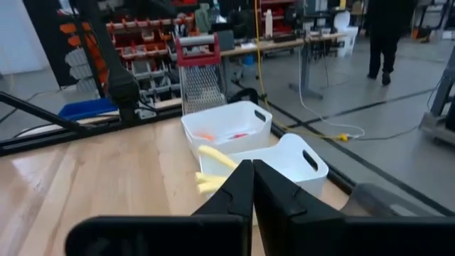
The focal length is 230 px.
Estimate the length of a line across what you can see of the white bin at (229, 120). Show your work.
Real size ≈ 19.5 cm
Edges: (186, 135), (271, 121)
Size in the image = sqrt((271 - 186)^2 + (135 - 121)^2) = 86 px
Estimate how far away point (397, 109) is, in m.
2.513
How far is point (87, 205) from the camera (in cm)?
44.3
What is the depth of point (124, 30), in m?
2.057
